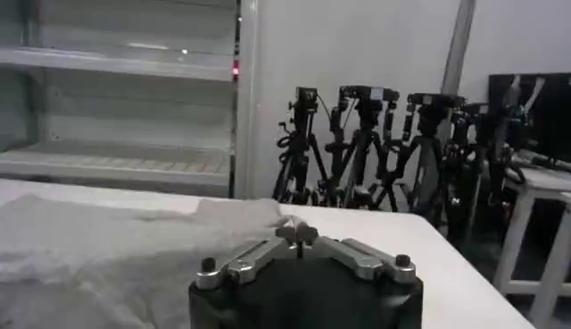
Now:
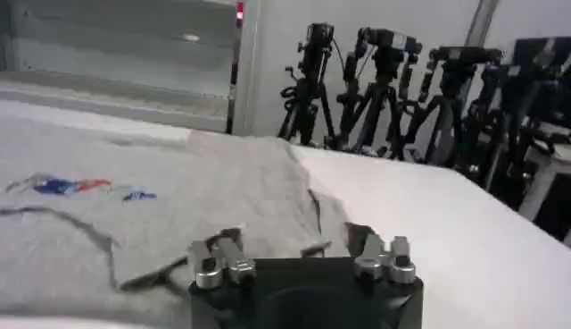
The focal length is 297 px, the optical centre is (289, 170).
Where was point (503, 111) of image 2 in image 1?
[479, 145]
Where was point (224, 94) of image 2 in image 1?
[226, 148]
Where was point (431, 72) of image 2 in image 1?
[411, 114]
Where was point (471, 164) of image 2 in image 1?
[452, 198]
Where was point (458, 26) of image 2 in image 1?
[433, 68]
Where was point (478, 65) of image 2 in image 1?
[449, 109]
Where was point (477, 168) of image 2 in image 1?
[458, 201]
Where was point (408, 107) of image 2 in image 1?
[393, 147]
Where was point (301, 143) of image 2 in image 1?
[295, 189]
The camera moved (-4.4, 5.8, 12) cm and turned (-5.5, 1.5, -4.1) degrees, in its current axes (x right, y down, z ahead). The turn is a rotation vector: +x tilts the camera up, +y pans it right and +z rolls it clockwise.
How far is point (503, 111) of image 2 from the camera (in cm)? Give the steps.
Same point in image 1: (479, 145)
Lens distortion: small
Without the rotation = (479, 145) rotated by (5.5, -1.5, 4.1) degrees = (472, 130)
Parallax in x = 472 - 503 = -31 px
Pixels from centre = 472 - 289 = 183 px
Depth = (focal length × move right - pixels from centre × move ahead) / parallax = (297 × (-4.4) - 183 × 12) / (-31) = (-1306.8 - 2196) / (-31) = -3502.8 / (-31) = 113.0 cm
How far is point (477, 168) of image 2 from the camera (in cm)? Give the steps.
Same point in image 1: (458, 201)
Lens distortion: small
Without the rotation = (458, 201) rotated by (5.5, -1.5, 4.1) degrees = (445, 184)
Parallax in x = 445 - 477 = -32 px
Pixels from centre = 445 - 289 = 156 px
Depth = (focal length × move right - pixels from centre × move ahead) / parallax = (297 × (-4.4) - 156 × 12) / (-32) = (-1306.8 - 1872) / (-32) = -3178.8 / (-32) = 99.3 cm
